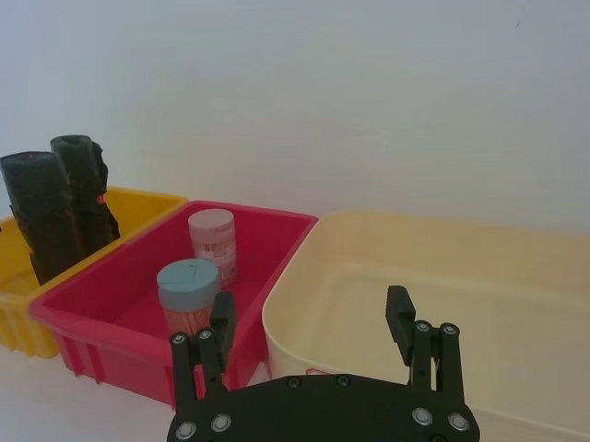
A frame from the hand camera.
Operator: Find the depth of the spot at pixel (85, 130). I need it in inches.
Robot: 24.8 inches
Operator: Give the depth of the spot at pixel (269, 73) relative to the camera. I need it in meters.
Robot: 0.466 meters
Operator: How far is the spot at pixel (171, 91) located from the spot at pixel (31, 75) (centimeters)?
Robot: 28.3 centimeters
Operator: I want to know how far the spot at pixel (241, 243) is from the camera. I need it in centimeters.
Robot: 47.6 centimeters
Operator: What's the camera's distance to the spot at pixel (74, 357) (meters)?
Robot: 0.295 meters
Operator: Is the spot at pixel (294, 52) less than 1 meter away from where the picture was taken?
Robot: yep
